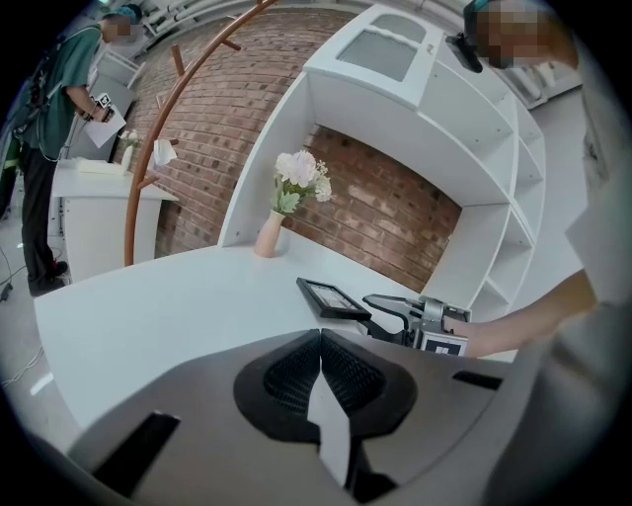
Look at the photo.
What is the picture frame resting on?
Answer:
A white desk
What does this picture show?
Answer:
A fisheye view over a white desk with a vase of flowers and a dark picture frame, with a person holding a gripper device on the right and another person standing on the left.
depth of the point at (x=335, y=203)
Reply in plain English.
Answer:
I'd say 58.9 centimetres.
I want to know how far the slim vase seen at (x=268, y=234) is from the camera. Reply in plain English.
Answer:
Roughly 39.5 centimetres from the viewpoint.
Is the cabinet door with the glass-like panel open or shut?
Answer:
Shut
